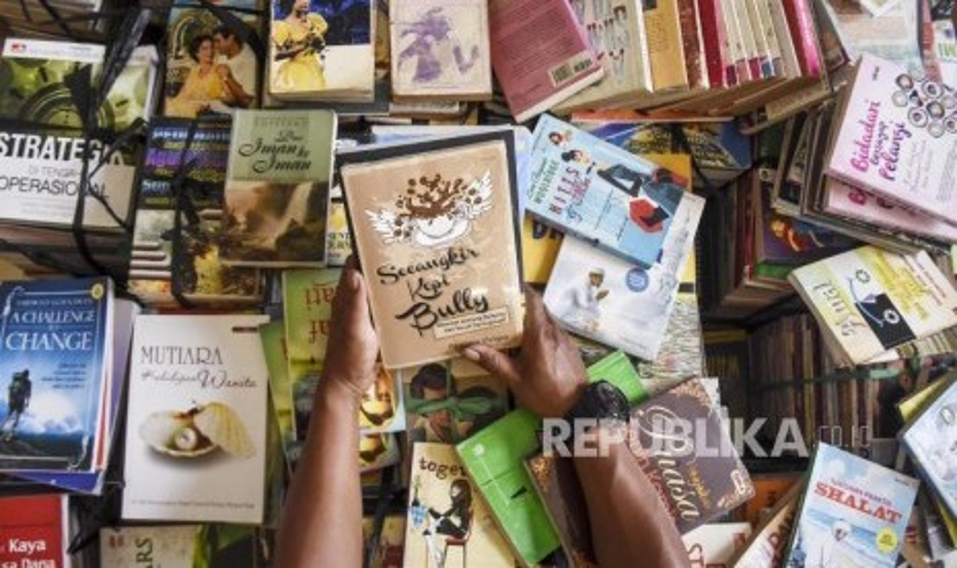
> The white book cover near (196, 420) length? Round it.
0.2 m.
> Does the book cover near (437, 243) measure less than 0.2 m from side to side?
Yes.
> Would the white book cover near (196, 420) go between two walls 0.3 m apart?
Yes.
